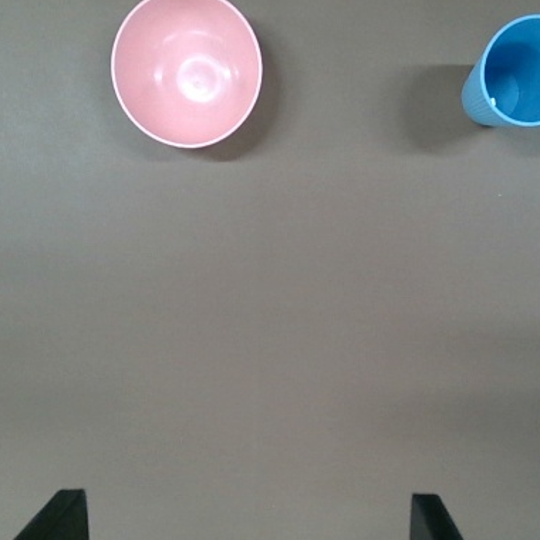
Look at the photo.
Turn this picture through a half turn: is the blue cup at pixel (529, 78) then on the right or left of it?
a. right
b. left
b.
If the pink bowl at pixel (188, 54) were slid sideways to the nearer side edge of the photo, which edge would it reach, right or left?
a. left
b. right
a.
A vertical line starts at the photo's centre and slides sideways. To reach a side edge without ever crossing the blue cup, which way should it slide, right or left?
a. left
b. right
a.
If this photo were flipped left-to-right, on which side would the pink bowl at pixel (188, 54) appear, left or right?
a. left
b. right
b.
